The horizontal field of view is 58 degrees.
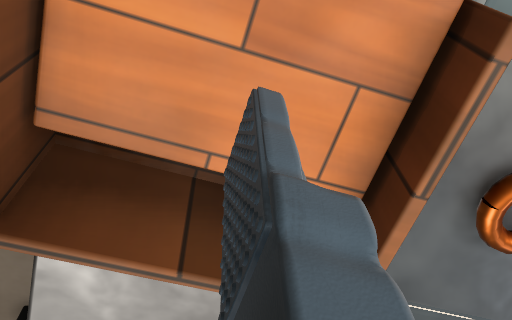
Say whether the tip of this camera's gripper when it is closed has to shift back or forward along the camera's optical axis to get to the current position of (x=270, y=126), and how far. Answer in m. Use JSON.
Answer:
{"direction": "back", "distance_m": 0.031}

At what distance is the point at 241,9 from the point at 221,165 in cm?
7.0

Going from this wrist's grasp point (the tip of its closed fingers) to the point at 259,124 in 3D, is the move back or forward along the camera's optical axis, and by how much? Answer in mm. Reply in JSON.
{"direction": "back", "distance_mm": 30}

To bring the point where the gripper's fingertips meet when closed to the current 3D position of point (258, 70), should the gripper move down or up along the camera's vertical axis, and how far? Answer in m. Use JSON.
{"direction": "up", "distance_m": 0.028}

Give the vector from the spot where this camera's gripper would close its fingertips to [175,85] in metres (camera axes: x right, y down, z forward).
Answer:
(-0.027, -0.022, 0.046)

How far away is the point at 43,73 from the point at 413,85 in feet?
0.505

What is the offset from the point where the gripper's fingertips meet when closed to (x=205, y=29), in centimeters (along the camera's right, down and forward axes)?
(-1.4, -4.2, 3.6)

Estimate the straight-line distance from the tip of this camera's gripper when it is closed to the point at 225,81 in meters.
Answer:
0.052

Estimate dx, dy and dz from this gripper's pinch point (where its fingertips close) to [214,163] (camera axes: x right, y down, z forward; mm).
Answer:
(-13, 11, 65)

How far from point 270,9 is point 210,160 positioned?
7.2 centimetres

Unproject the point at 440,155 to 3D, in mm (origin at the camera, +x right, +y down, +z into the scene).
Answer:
(72, -2, 180)

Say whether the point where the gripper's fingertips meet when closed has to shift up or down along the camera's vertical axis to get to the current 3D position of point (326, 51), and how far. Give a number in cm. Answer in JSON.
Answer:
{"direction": "up", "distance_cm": 3.5}

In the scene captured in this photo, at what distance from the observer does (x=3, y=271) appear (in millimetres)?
1324

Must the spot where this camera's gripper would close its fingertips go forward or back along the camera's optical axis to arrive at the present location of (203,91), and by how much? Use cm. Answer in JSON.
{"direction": "forward", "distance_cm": 4.8}

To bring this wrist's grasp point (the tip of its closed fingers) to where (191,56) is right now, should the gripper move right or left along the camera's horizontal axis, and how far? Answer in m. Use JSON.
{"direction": "left", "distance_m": 0.020}

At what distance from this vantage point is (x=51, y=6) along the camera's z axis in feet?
0.570

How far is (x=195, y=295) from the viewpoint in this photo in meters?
0.335

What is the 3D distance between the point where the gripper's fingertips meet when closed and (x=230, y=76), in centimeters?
5.2

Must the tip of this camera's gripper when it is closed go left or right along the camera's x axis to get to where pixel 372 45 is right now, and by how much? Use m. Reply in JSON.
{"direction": "right", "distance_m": 0.054}

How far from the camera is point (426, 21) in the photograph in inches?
7.16
